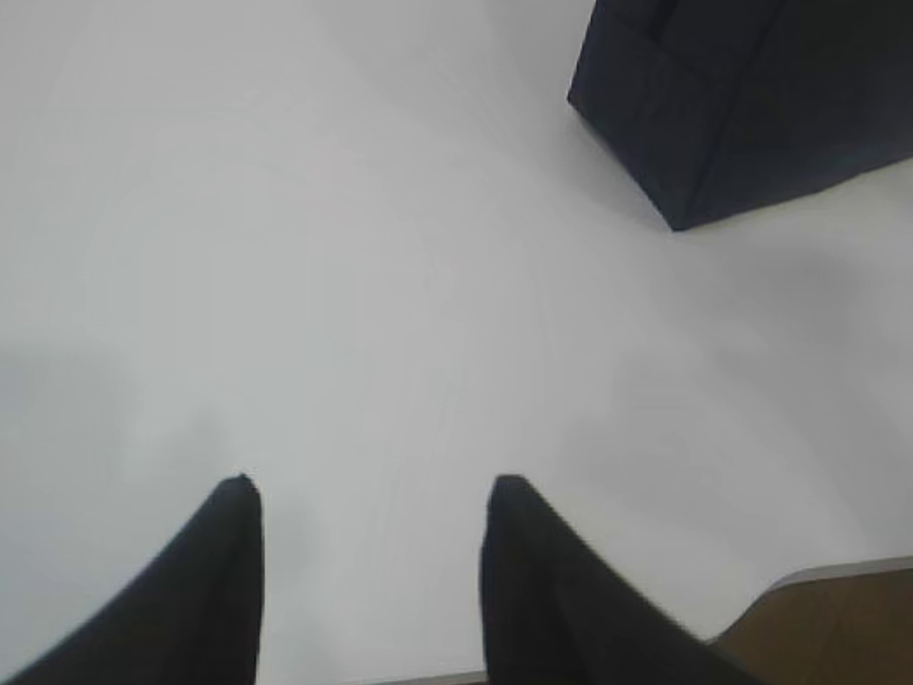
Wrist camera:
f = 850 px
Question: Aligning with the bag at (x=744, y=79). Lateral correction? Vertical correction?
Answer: 13.8 centimetres right and 4.2 centimetres up.

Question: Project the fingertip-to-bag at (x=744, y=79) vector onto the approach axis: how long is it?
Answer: 22.9 centimetres in the pointing direction.

